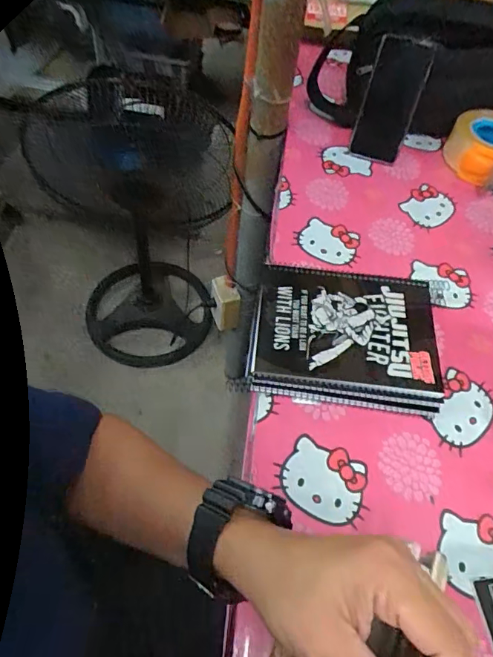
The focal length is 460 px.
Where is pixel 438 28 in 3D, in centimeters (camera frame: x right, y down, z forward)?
(26.2, -41.0, 63.3)

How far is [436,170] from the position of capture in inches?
28.40

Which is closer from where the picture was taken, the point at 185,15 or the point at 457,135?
the point at 457,135

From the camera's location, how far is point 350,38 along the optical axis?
0.88 meters

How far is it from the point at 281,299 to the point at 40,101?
86.4 centimetres

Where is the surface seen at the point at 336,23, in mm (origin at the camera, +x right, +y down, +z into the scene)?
(169, -572, 868)

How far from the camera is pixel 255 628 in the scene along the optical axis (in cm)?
38.1

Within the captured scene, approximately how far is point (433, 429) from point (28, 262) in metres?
1.34

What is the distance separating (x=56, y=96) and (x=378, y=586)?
1.10m

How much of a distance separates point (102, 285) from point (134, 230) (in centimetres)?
20.8

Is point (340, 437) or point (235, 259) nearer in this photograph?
point (340, 437)

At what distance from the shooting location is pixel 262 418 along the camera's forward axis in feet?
1.59

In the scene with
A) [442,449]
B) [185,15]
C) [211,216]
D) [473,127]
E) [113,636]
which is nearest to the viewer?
[113,636]

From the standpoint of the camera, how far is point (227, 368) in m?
1.43

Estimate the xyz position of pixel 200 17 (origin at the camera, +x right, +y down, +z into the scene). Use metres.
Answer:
(-0.134, -0.916, 1.363)

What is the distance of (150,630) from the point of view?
1.412ft

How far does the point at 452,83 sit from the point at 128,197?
2.372 feet

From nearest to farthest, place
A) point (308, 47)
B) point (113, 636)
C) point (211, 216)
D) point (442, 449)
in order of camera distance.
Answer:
point (113, 636), point (442, 449), point (308, 47), point (211, 216)

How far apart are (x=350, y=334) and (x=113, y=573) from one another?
0.34 m

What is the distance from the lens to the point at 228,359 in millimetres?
1419

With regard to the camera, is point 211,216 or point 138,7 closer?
point 211,216

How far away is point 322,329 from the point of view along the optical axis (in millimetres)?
510

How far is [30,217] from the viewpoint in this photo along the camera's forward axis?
148.2 centimetres
